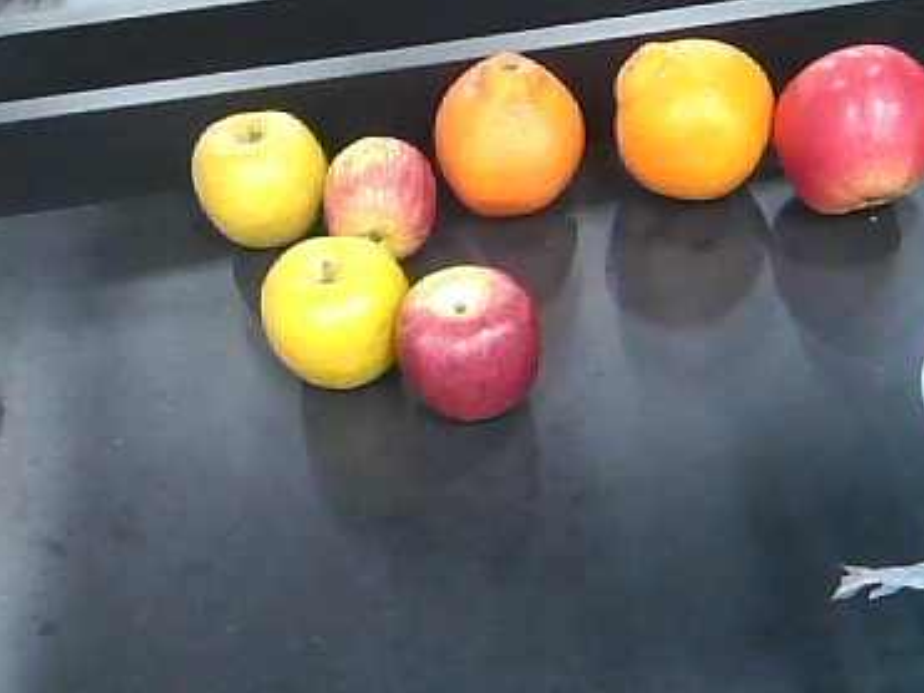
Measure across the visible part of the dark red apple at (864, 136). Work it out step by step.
Physical size ~ 8.7 cm
Opposite edges: (831, 52), (890, 201)
Apparent size = sqrt((890 - 831)**2 + (201 - 52)**2) = 160 px
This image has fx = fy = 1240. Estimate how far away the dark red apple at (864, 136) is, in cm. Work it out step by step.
Distance = focal length * physical size / apparent size = 1240 * 8.7 / 160 = 67.4 cm
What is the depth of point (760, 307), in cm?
69.1
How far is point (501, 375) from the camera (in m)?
0.618
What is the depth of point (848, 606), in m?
0.561
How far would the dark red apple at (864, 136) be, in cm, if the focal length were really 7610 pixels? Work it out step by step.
Distance = focal length * physical size / apparent size = 7610 * 8.7 / 160 = 413.8 cm
